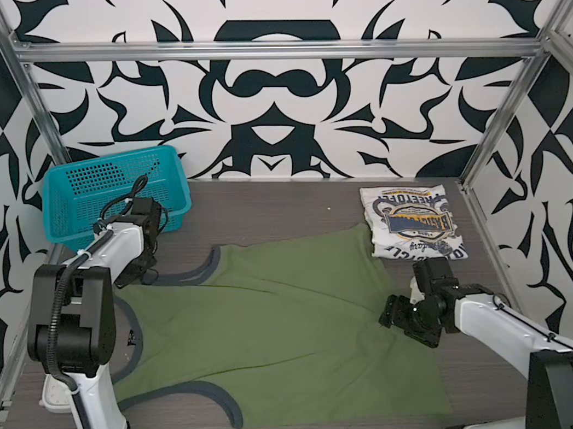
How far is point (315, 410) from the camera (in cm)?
82.5
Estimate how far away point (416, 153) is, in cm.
120.9
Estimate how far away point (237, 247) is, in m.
1.061
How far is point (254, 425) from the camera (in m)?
0.810
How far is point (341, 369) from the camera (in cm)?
86.9
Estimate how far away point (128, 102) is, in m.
1.082
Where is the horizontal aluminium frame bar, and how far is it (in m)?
(342, 50), 0.953 m
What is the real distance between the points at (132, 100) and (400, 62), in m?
0.676
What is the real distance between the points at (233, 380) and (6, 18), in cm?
92.1
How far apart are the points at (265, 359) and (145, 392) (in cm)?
25.2
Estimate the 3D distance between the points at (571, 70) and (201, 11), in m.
0.782
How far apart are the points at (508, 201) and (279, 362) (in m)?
0.740
